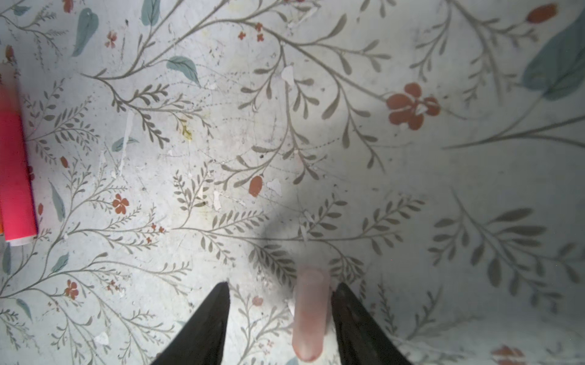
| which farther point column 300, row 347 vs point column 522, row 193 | point column 300, row 347 |
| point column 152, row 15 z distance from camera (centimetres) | 12.4 |
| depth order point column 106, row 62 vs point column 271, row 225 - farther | point column 106, row 62 |
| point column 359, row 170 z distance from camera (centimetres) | 9.5 |
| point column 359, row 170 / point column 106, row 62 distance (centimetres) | 17.3 |
